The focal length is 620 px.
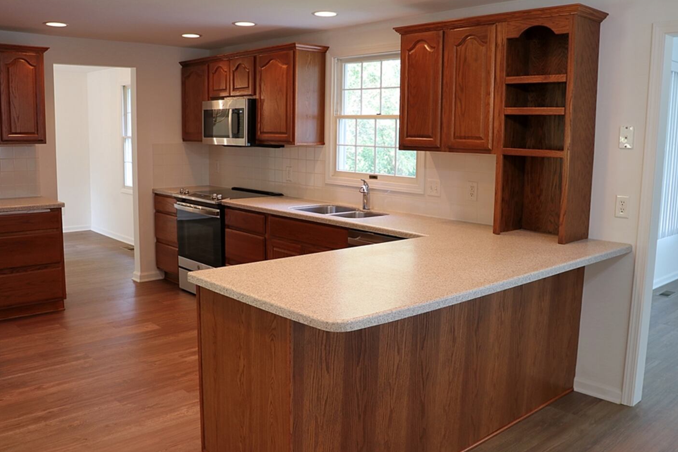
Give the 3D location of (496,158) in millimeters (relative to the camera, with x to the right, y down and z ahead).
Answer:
(894, -384, 3542)

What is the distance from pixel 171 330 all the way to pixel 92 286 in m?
1.67

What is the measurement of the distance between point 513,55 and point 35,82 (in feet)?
12.4

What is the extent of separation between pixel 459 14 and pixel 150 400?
117 inches

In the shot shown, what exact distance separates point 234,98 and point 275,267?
122 inches

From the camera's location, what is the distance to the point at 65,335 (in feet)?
14.6

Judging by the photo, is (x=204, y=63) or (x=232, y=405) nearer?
(x=232, y=405)

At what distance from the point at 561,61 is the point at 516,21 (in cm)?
38

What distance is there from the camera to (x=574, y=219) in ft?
10.9

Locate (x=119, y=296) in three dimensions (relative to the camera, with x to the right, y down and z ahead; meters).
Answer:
(-1.94, 0.62, 5.54)

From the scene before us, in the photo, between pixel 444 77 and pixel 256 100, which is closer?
pixel 444 77

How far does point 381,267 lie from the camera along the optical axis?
8.82 ft

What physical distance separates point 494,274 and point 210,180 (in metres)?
4.47

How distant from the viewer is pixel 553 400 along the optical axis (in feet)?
11.4

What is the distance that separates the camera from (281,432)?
2214mm

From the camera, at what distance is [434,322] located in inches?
105

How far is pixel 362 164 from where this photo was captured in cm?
493

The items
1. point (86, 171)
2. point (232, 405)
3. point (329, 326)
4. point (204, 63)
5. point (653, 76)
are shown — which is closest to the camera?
point (329, 326)

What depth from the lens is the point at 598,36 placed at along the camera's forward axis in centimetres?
335

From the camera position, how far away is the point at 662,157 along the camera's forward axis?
3.22 meters

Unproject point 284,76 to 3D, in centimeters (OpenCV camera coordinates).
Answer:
(-43, -118, 492)

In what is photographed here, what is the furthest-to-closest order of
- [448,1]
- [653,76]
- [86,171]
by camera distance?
[86,171] → [448,1] → [653,76]

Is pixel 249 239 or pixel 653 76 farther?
pixel 249 239
